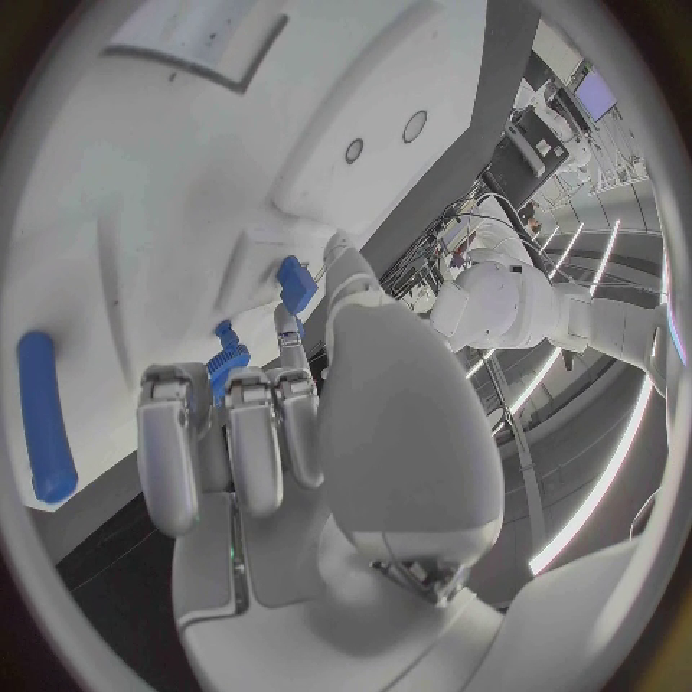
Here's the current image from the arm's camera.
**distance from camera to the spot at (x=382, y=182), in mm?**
123

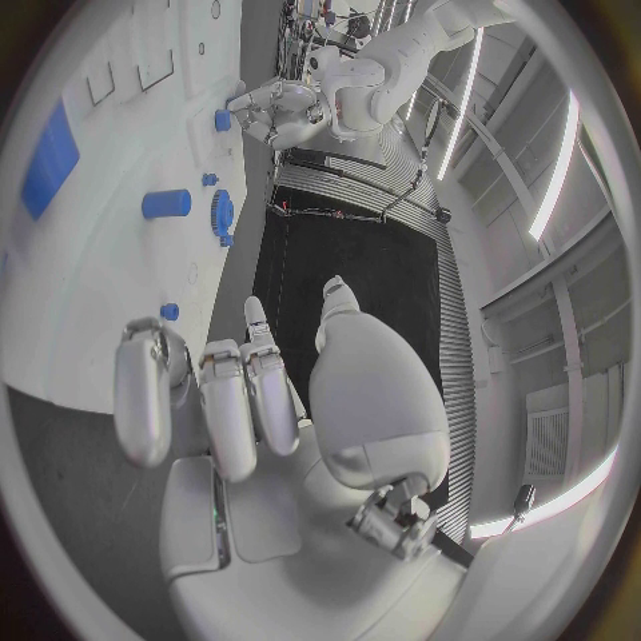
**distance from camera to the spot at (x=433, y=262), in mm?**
1254

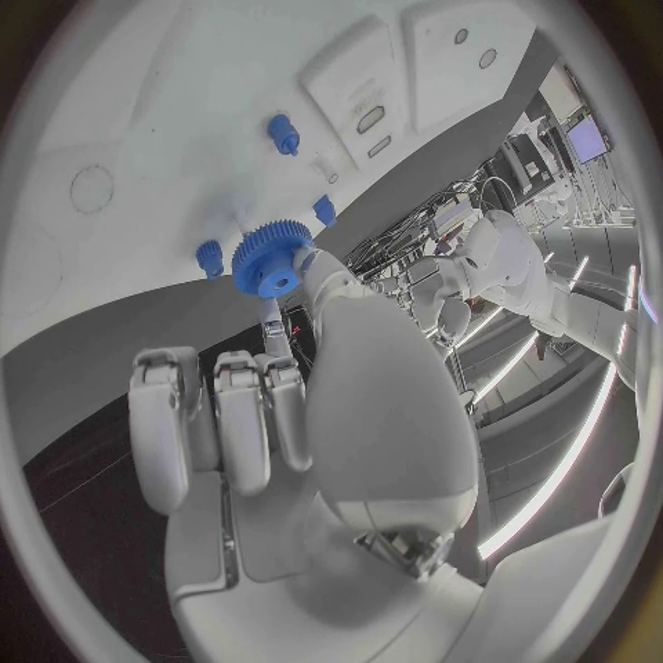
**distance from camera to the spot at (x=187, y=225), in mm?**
98

